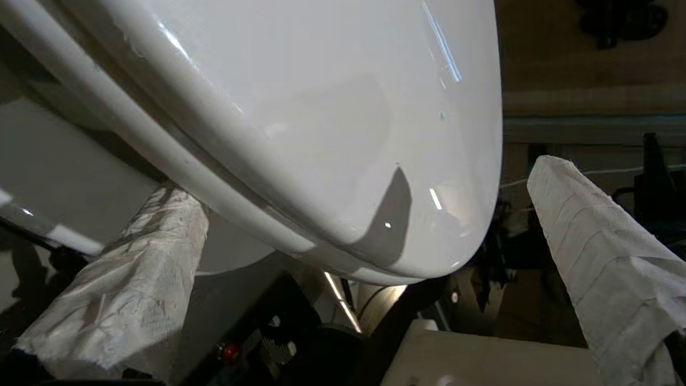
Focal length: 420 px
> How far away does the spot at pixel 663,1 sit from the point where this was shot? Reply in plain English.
From the viewpoint of this photo, the spot at pixel 663,1 is 1.208m away.
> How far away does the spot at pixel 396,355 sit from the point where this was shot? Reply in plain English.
From the viewpoint of this photo, the spot at pixel 396,355 is 0.412m away.
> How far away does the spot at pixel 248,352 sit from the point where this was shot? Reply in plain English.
From the viewpoint of this photo, the spot at pixel 248,352 is 0.543m away.
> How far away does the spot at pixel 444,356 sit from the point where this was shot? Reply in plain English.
From the viewpoint of this photo, the spot at pixel 444,356 is 0.393m away.
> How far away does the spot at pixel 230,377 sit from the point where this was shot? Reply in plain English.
From the viewpoint of this photo, the spot at pixel 230,377 is 0.519m away.
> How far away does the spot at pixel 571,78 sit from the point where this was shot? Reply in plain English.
From the viewpoint of this photo, the spot at pixel 571,78 is 1.429m away.
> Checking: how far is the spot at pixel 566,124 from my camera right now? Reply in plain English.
The distance between the lens and the spot at pixel 566,124 is 1.086m.
